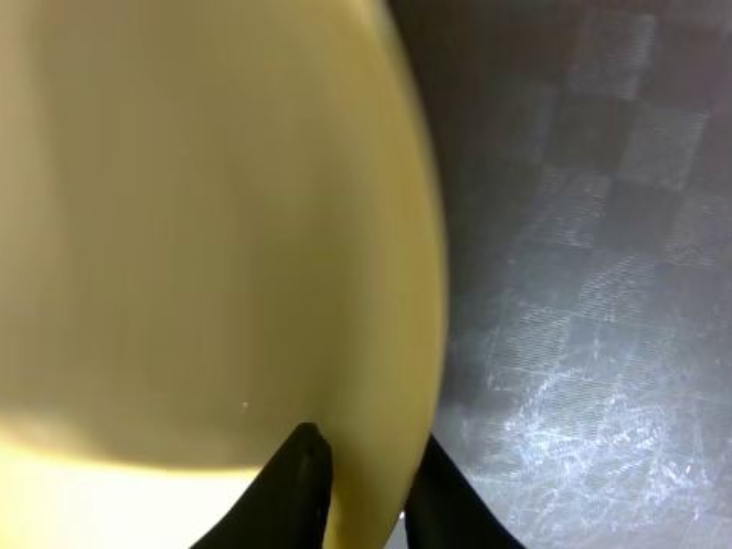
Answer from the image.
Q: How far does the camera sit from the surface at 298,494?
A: 7cm
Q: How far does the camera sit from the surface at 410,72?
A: 8cm
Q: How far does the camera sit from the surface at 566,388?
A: 9cm
